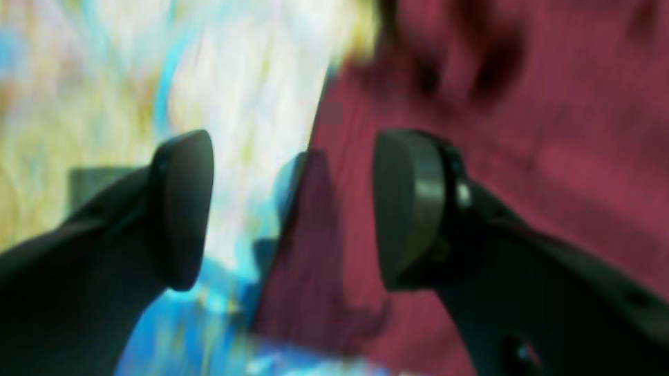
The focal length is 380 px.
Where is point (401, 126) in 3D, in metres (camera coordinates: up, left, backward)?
(0.030, -0.032, -0.185)

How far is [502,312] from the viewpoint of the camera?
7.7 centimetres

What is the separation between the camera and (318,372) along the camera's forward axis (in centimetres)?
17.2

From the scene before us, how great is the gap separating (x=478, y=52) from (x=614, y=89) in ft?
0.27

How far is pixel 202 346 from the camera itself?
0.16 meters

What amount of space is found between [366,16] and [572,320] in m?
0.16

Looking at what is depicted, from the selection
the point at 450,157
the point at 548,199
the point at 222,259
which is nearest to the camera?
the point at 450,157

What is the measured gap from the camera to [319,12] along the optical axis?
0.577 ft

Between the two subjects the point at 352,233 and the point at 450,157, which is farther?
the point at 352,233

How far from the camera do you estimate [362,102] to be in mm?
180

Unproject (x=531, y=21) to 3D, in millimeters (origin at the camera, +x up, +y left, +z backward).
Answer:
(88, -103, -203)

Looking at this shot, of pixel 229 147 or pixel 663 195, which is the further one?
pixel 663 195

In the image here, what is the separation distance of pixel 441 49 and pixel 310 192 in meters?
0.10

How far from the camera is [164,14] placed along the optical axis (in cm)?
15.8

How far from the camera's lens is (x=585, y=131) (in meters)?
0.21

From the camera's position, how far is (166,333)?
15.7 centimetres

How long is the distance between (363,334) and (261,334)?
4.7cm

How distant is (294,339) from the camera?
170 millimetres

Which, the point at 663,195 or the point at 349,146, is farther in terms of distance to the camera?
the point at 663,195

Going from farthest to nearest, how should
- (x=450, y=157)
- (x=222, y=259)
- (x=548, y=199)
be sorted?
(x=548, y=199) > (x=222, y=259) > (x=450, y=157)

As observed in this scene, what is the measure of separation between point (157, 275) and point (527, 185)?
182 mm

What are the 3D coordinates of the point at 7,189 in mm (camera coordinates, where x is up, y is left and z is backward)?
(-1, 131, -140)

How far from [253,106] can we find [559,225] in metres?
0.17
